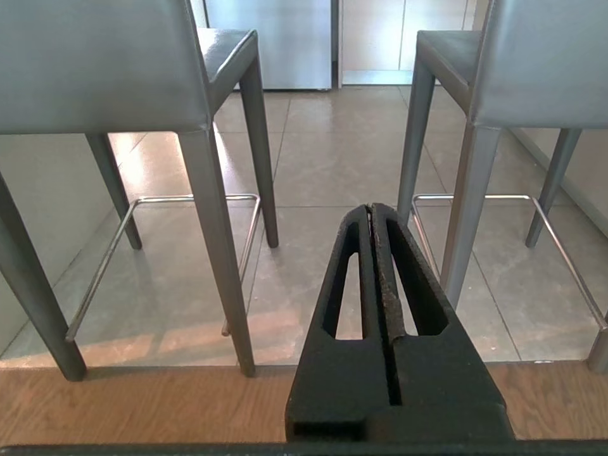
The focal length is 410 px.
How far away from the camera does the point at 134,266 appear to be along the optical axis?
3.840 feet

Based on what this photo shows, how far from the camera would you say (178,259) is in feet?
3.898

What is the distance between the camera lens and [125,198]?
3.683 ft

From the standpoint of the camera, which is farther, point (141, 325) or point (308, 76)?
point (308, 76)

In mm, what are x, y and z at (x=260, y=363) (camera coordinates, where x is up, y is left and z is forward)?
(-295, 92, 898)

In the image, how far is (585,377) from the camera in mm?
815

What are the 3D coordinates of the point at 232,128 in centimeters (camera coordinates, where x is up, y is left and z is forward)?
(46.0, 32.6, 192.7)

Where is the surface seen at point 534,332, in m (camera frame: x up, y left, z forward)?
(-0.245, -0.543, 0.917)

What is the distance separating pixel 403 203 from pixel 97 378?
2.688 ft

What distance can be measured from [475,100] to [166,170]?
1.319 meters

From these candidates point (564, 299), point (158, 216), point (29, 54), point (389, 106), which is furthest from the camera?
point (389, 106)

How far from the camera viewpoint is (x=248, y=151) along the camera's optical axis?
1.731 m

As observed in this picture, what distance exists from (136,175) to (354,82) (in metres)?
1.367

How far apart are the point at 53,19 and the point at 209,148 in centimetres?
21.6

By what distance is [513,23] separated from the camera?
0.465 meters

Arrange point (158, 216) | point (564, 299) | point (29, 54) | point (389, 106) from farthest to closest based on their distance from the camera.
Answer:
point (389, 106) → point (158, 216) → point (564, 299) → point (29, 54)

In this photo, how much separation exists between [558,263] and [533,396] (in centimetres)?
47.1

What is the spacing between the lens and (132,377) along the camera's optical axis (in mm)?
887

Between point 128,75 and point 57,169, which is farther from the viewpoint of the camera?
point 57,169

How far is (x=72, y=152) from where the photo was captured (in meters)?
1.205

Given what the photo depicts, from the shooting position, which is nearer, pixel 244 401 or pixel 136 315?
pixel 244 401

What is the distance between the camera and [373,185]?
1.475m

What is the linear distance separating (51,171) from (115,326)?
0.448 meters
